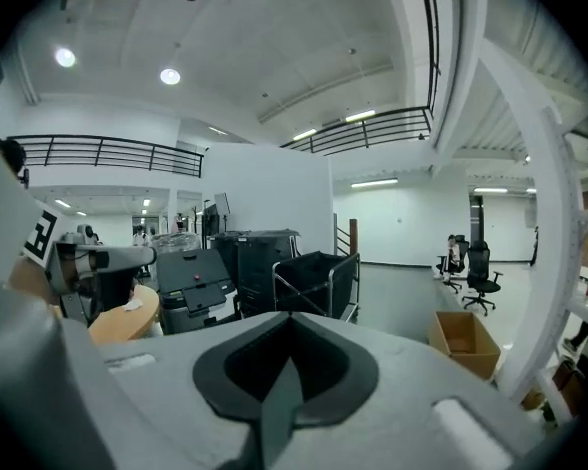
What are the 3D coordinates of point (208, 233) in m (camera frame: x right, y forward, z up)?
(-1.774, 2.870, 0.035)

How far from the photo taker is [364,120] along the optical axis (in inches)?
111.22

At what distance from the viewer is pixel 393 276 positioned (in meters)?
2.885

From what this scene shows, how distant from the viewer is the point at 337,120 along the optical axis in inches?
204.84

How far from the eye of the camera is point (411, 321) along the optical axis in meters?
1.338

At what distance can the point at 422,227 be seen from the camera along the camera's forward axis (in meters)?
3.180

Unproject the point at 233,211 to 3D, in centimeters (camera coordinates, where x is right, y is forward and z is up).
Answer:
(-114.9, 272.6, 45.0)

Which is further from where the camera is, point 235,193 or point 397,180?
point 397,180

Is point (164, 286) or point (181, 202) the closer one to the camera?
point (164, 286)

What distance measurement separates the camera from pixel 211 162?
11.404 feet

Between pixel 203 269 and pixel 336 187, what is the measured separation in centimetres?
447.6

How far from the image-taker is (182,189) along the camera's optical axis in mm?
3447

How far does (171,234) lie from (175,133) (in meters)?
4.373

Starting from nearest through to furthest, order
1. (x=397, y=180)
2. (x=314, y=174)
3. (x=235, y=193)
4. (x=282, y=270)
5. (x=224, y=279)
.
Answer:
(x=224, y=279), (x=282, y=270), (x=314, y=174), (x=235, y=193), (x=397, y=180)

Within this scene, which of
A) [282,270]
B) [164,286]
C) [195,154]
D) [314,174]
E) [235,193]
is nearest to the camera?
[164,286]

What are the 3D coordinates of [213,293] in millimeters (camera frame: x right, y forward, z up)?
(-539, 898, -393)

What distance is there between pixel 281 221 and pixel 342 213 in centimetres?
293.2

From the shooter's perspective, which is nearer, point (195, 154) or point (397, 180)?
point (397, 180)

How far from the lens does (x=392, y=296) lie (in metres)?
2.019

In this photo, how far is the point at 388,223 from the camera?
372.1 centimetres

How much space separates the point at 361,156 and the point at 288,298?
3252mm

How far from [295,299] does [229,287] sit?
50.5 centimetres

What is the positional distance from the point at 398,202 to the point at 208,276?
4.417 m
